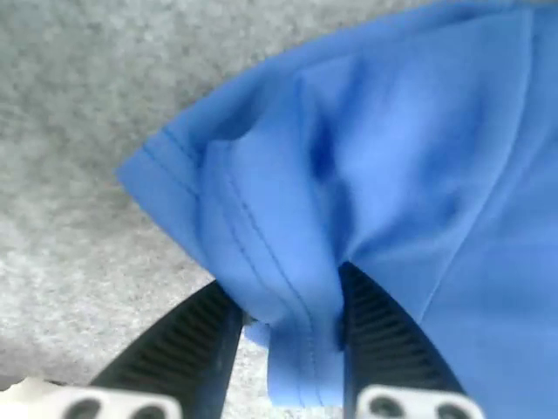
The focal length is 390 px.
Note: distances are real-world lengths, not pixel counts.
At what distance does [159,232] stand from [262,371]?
0.270 feet

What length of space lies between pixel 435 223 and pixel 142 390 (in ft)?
0.306

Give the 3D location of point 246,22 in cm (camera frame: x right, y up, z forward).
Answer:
(-1.0, 4.5, 9.4)

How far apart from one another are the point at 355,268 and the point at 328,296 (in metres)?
0.017

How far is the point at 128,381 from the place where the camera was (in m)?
0.081

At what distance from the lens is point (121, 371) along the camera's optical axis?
0.273 ft

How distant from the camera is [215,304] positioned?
10.8 centimetres

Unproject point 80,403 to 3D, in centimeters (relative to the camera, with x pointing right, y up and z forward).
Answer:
(-3.8, -3.6, 7.3)

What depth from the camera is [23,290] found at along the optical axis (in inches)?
6.18

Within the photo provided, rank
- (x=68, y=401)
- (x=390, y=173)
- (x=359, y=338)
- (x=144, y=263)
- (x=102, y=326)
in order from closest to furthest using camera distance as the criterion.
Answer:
(x=68, y=401)
(x=359, y=338)
(x=390, y=173)
(x=144, y=263)
(x=102, y=326)

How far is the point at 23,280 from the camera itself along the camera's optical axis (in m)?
0.154

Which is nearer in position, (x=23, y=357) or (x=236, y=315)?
(x=236, y=315)

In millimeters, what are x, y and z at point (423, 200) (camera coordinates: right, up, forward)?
(42, 3, 120)

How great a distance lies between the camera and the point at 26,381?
19.3cm

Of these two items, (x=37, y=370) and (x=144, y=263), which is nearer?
(x=144, y=263)

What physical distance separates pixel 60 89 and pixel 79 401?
80 millimetres

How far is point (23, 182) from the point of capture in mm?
126

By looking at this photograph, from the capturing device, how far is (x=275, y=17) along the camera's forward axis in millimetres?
93

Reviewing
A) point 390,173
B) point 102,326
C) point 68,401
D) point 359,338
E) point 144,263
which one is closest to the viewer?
point 68,401

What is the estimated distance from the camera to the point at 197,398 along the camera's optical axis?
0.080 metres

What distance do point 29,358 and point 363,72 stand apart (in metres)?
0.193

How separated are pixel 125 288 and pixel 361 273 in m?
0.090

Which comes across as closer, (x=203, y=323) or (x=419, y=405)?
(x=419, y=405)
